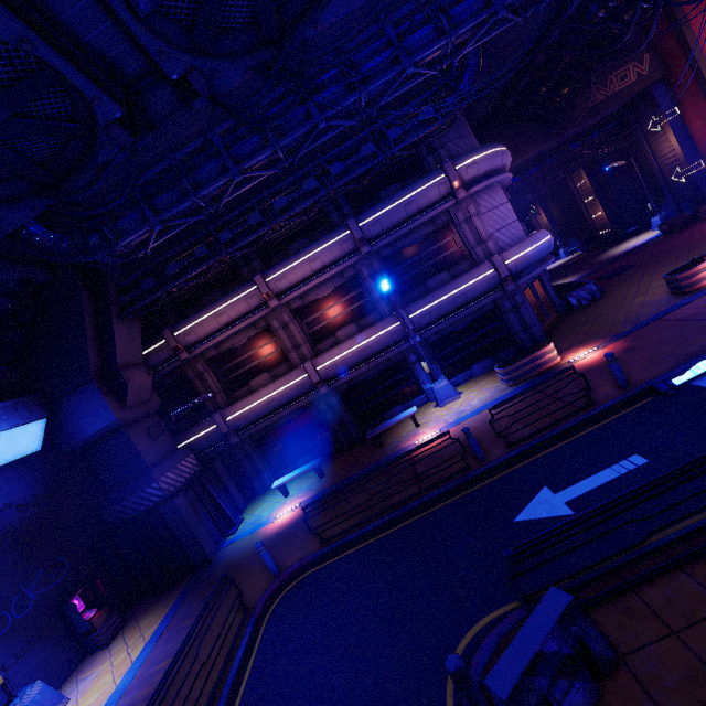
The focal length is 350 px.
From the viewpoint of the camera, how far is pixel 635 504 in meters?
4.88

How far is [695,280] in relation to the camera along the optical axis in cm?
1300

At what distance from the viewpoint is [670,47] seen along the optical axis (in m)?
21.9

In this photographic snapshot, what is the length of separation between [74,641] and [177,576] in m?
3.21

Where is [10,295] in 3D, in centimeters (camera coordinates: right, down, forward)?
(-1234, -209, 1272)

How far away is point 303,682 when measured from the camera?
6594mm

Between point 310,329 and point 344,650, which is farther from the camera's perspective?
point 310,329

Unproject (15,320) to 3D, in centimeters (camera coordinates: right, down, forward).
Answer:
(-1092, -105, 1144)

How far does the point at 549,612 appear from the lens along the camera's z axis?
14.2ft

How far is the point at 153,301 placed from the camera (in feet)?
48.4

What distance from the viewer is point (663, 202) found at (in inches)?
1076

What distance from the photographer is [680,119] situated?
23219 millimetres

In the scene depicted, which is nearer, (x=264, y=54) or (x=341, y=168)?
(x=264, y=54)

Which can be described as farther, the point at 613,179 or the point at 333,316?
the point at 613,179

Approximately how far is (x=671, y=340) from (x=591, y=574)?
29.0 feet

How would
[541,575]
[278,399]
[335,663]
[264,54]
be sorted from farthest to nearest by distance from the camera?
1. [278,399]
2. [264,54]
3. [335,663]
4. [541,575]

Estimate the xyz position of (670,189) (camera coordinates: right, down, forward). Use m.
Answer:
(23.01, -11.88, 25.61)

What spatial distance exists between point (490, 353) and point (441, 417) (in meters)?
4.89

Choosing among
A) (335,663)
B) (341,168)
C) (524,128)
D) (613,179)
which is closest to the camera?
(335,663)

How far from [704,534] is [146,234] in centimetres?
1310

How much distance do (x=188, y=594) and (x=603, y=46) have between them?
29261 millimetres

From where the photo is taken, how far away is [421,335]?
16531 mm

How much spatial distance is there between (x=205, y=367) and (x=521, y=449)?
47.5 ft
